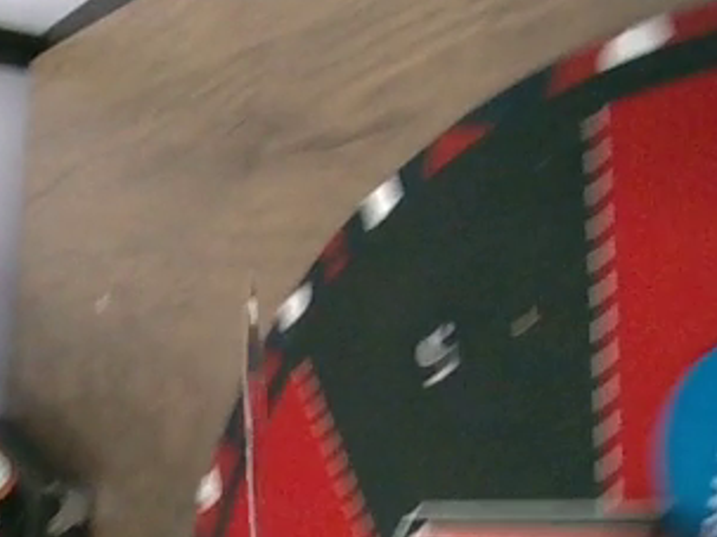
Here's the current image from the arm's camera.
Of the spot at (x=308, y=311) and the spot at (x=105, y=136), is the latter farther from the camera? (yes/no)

yes

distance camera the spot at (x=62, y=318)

approx. 56.4 centimetres

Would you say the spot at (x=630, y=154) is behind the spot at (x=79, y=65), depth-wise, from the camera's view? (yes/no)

no

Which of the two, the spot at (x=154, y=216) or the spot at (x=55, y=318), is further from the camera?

the spot at (x=55, y=318)

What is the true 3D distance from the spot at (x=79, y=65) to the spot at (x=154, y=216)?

approx. 17.7 centimetres

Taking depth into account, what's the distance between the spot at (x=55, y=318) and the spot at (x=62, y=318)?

approx. 1.8 centimetres

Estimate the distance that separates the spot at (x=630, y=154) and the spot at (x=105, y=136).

approx. 37.5 centimetres

